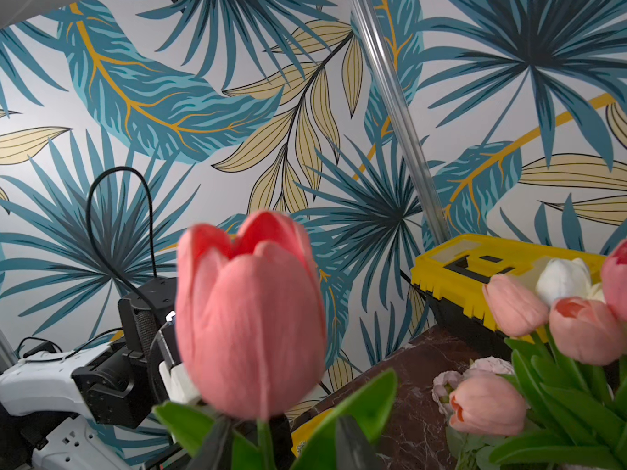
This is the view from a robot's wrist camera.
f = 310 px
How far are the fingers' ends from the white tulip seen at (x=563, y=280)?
249 millimeters.
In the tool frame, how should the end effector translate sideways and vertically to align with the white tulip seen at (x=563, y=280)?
Right 206 millimeters; down 30 millimeters.
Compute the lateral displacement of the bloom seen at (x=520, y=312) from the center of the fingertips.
Right 173 millimeters.
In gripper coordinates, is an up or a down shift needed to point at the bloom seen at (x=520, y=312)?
Down.
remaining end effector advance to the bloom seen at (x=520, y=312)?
123 millimeters.
